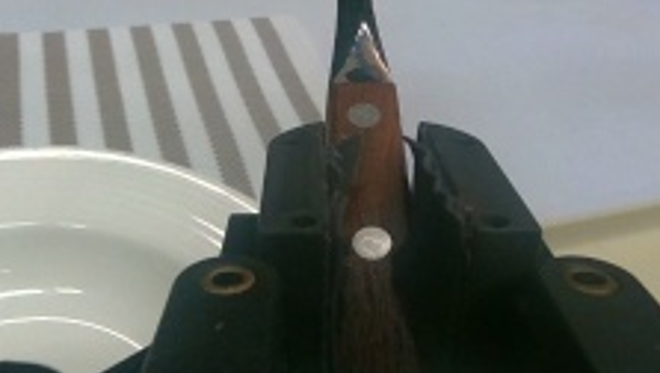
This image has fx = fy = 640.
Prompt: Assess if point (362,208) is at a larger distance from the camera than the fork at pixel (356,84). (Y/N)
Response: N

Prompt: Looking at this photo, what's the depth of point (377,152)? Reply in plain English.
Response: In camera coordinates, point (377,152) has a depth of 107 mm.

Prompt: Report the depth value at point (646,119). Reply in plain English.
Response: From where the picture was taken, point (646,119) is about 351 mm away.

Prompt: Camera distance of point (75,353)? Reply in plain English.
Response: The depth of point (75,353) is 201 mm.

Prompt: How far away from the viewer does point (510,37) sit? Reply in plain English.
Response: The camera sees point (510,37) at a depth of 392 mm.

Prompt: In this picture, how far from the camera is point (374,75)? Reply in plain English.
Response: Measured from the camera, point (374,75) is 126 mm away.

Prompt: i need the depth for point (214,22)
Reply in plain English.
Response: Point (214,22) appears at a camera distance of 358 mm.

